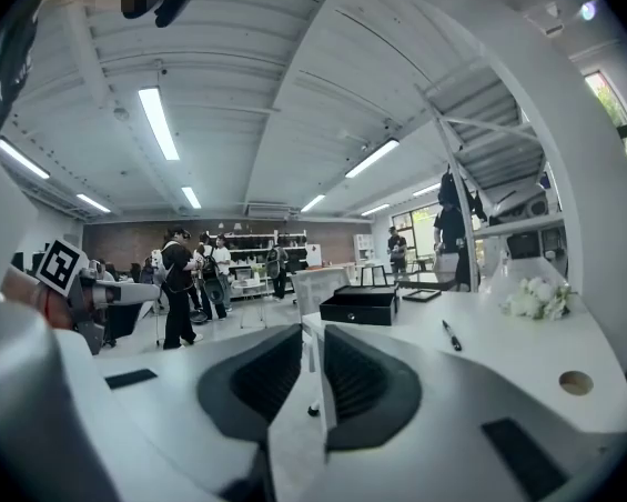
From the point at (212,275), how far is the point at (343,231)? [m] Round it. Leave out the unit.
3.9
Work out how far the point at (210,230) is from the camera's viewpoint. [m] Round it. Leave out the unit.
4.4
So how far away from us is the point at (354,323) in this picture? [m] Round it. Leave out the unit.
0.5
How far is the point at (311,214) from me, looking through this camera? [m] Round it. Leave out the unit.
5.2
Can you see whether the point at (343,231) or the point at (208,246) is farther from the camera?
point at (343,231)
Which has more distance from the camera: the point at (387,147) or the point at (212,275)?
point at (212,275)
